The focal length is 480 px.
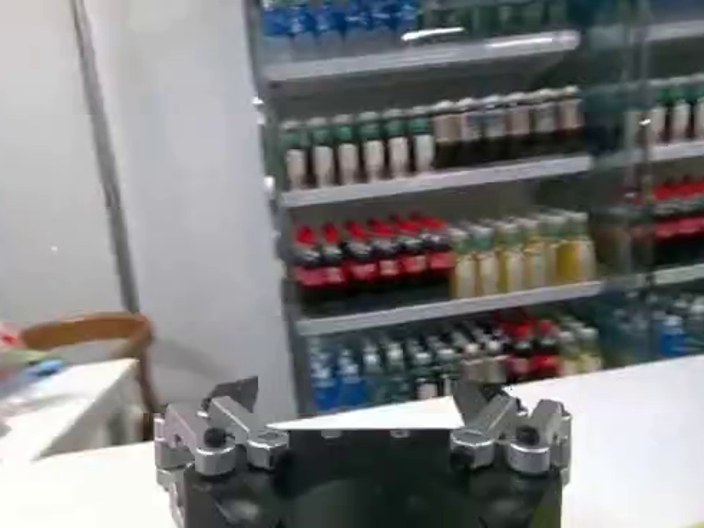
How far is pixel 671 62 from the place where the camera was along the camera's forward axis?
62.09 inches

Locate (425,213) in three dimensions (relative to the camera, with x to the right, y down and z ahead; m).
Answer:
(0.254, -0.178, 1.680)

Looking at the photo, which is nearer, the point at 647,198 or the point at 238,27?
the point at 647,198

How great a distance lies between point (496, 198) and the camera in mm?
1712

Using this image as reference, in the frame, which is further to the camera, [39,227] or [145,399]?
[39,227]

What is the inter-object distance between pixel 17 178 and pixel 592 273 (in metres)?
2.02

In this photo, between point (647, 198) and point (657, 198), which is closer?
point (647, 198)

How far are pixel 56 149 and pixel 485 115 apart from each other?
153.1cm

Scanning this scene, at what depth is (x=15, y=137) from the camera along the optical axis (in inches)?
67.05

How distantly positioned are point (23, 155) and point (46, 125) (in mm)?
145

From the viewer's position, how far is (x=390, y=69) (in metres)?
1.33

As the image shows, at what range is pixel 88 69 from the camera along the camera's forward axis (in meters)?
1.67

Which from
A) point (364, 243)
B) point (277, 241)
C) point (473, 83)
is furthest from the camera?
point (473, 83)

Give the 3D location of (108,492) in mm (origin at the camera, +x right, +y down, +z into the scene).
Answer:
(-254, 239, 475)

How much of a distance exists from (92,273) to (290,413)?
3.154ft

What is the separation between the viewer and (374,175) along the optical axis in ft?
4.37

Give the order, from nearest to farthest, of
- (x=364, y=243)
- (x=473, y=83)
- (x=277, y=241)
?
(x=277, y=241) → (x=364, y=243) → (x=473, y=83)

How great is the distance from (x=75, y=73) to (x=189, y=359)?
116.1 cm

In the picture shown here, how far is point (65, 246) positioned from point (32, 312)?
11.69 inches

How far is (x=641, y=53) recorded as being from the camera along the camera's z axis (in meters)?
1.24

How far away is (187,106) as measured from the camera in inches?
68.67

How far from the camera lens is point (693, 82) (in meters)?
1.41

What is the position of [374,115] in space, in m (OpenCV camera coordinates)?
(0.062, -0.412, 1.325)
